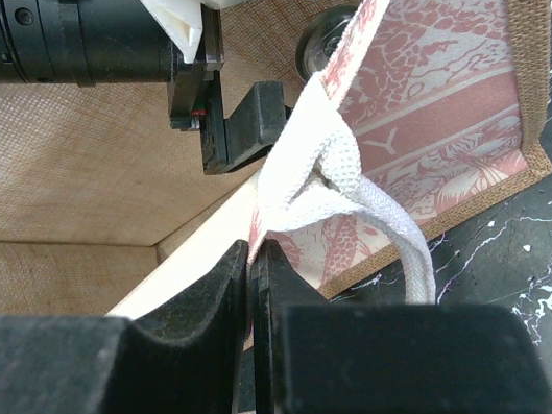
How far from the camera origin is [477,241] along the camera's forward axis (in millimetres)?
293

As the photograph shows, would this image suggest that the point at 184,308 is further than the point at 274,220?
No

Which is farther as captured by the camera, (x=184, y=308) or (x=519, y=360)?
(x=184, y=308)

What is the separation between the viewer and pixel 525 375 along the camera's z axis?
0.032 m

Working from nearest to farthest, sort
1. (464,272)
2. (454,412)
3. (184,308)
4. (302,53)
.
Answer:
(454,412)
(184,308)
(302,53)
(464,272)

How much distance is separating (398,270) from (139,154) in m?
0.209

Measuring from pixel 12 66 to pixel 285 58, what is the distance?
0.167m

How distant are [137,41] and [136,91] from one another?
3.44 inches

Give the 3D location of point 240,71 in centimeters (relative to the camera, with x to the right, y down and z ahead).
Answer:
(-2.3, -8.9, 26.8)

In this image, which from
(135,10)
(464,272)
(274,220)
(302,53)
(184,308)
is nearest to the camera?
(184,308)

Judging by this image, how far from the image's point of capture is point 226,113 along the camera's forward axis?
0.289 metres

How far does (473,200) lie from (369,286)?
0.341 feet

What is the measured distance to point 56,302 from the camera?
0.936 feet

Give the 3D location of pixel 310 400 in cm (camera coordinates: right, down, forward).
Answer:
(0.3, 1.4, 3.0)

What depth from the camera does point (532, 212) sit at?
278 mm

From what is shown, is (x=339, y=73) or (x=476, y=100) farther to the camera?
(x=476, y=100)

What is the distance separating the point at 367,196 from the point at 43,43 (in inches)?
5.10

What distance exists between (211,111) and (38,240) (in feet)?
0.599

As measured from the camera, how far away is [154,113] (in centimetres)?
25.8

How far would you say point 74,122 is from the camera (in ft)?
0.755

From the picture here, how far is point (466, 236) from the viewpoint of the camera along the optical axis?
0.297m

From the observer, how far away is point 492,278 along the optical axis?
0.935 ft

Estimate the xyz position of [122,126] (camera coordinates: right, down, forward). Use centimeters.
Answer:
(-9.5, -5.0, 25.2)
